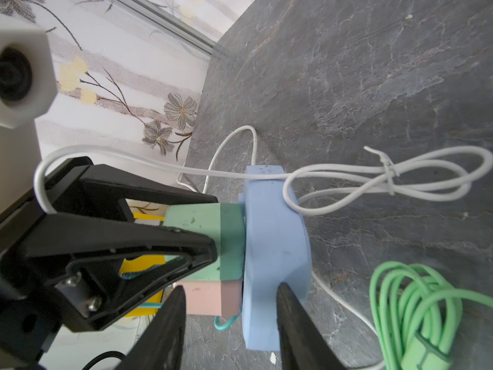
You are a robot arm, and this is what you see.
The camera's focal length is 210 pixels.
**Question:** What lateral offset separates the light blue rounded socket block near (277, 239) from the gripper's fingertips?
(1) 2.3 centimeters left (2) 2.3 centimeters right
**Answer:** 2

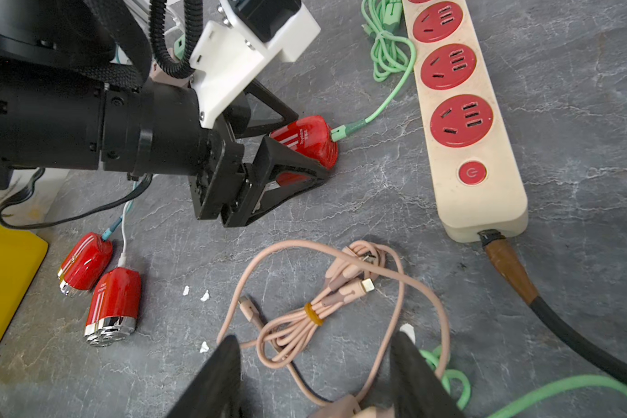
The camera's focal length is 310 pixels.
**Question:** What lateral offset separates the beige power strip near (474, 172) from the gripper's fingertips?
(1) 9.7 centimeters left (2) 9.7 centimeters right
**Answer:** 2

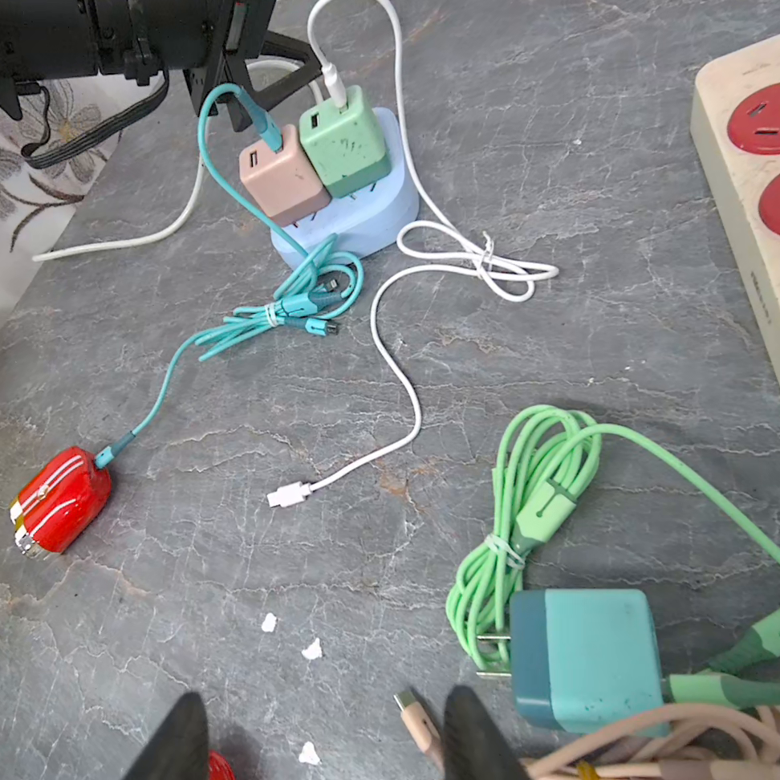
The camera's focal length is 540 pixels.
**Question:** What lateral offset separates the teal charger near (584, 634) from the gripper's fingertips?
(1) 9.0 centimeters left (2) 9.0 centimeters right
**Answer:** 2

